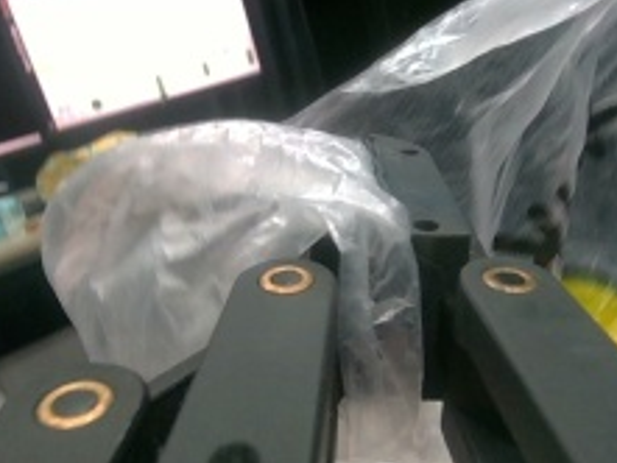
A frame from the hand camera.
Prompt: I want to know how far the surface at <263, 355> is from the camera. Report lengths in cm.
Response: Roughly 6.6 centimeters from the viewpoint.

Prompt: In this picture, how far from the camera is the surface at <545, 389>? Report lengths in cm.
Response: Close to 6.0 centimeters.

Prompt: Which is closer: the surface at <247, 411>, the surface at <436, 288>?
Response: That's the surface at <247, 411>.

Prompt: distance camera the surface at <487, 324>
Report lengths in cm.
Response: Looks like 7.1 centimeters.

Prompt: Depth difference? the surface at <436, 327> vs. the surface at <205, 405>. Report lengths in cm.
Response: 3.3 centimeters.

